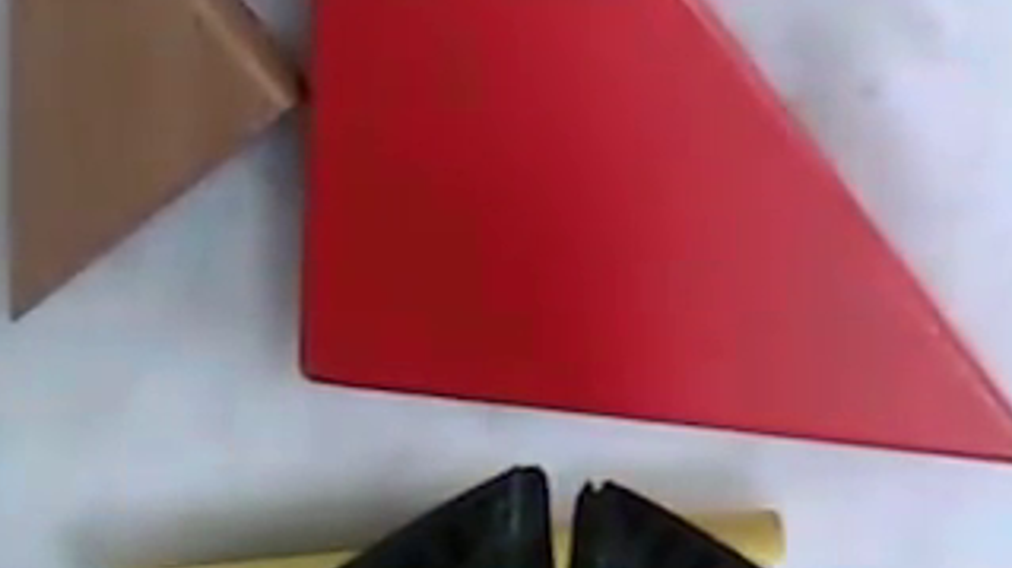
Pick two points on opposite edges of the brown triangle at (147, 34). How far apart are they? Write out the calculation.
Physical span ≈ 2.1 cm
Opposite edges: (7, 34), (268, 34)
Span in pixels = 268 - 7 = 261 px
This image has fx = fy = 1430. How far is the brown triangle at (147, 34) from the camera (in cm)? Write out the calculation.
Distance = focal length × physical span / span in pixels = 1430 × 2.1 / 261 = 11.5 cm
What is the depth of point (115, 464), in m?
0.137
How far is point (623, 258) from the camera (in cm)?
12.1
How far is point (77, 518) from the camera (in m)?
0.140
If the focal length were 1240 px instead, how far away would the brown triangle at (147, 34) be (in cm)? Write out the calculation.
Distance = focal length × physical span / span in pixels = 1240 × 2.1 / 261 = 10.0 cm
